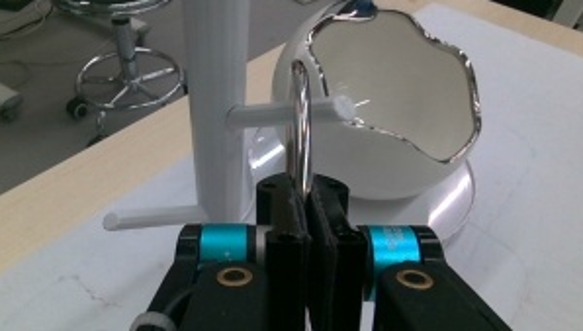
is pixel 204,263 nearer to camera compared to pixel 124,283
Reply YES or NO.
YES

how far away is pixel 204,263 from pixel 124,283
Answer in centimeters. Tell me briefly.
A straight line from pixel 124,283 to pixel 204,263 would be 18.5 cm long.

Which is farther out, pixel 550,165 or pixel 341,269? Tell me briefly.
As for pixel 550,165 and pixel 341,269, the farther away is pixel 550,165.

